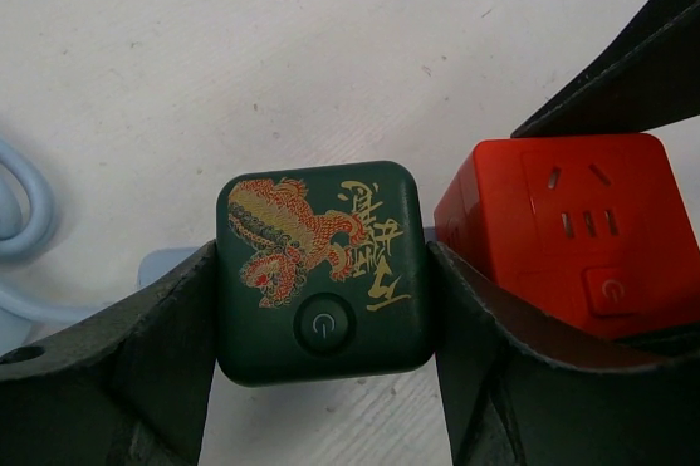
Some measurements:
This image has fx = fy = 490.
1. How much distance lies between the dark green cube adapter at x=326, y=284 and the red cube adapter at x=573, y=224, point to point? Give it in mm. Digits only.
68
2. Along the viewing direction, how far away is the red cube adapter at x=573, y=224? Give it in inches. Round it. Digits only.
5
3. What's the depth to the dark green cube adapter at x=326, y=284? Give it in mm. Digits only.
126
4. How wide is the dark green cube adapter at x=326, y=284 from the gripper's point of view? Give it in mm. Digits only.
55
